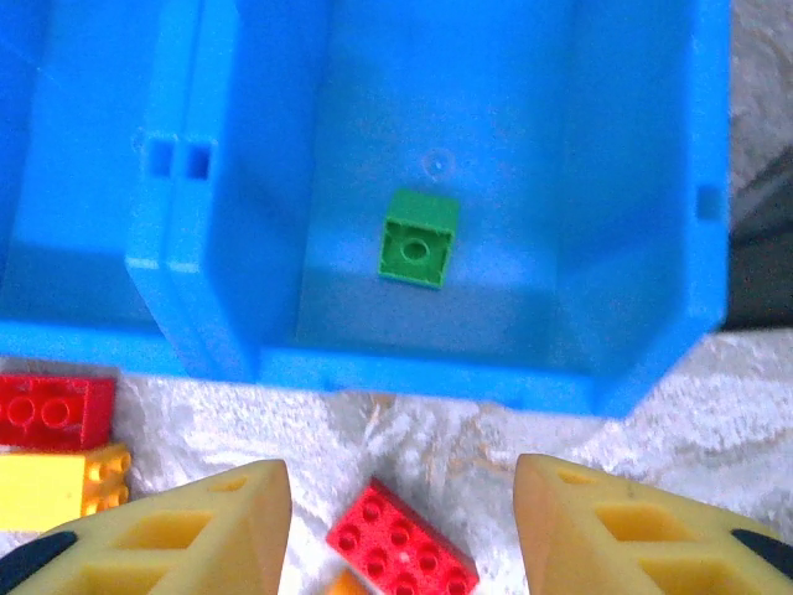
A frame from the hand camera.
So that the arms' paths don't cross, which object should the left-hand arm in the image handle, the yellow-orange brick at (x=47, y=490) or the green lego at (x=419, y=232)?
A. the green lego
B. the yellow-orange brick
Answer:
B
From the camera's view, is it untrue that the green lego at (x=419, y=232) is not to the right of the yellow-orange brick at (x=47, y=490)?
A. yes
B. no
Answer:
A
To slide the blue bin at (x=207, y=155) away from the centre of the photo, which side of it should I push, right or left?
A. right
B. left
Answer:
A
If a crop mistakenly cut the part of the blue bin at (x=207, y=155) out of the photo, which half was removed, right or left?
A. left
B. right
Answer:
A
